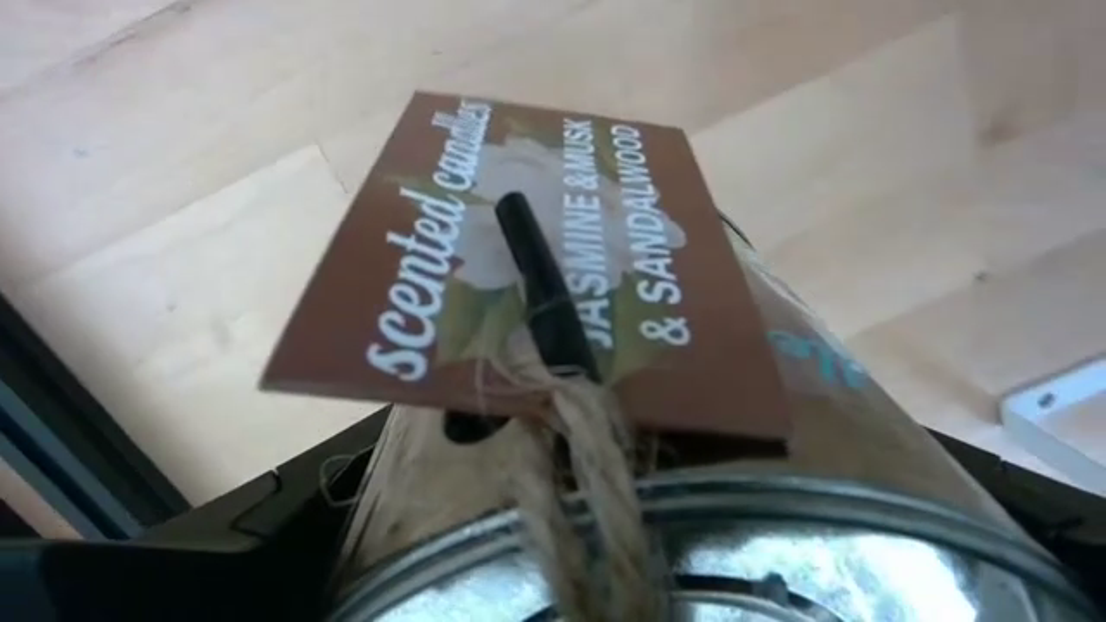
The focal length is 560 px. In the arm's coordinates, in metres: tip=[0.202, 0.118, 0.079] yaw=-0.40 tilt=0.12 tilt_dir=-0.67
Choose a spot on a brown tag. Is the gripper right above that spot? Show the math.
Brown tag: at (408, 310)
Where the gripper would land: (557, 275)
Gap right in the image: about -0.032 m
Gap up in the image: about 0.034 m, ignoring height (the point only appears below the landing spot because of the viewpoint)
Image right, in the arm's axes = (cos(yaw), sin(yaw)) = (cos(-0.40), sin(-0.40)) = (0.921, -0.389)
Image up, in the arm's axes = (-sin(yaw), cos(yaw)) = (0.389, 0.921)
Move = gap right * image right + gap up * image up = -0.032 * (0.921, -0.389) + 0.034 * (0.389, 0.921) = (-0.016, 0.044) m
Target = tip + move = (0.202, 0.118) + (-0.016, 0.044) = (0.186, 0.162) m
Distance to move = sqrt((-0.016)^2 + 0.044^2) = 0.047 m
Lined up (within 0.02 m)? 0.047 >= 0.02, so no
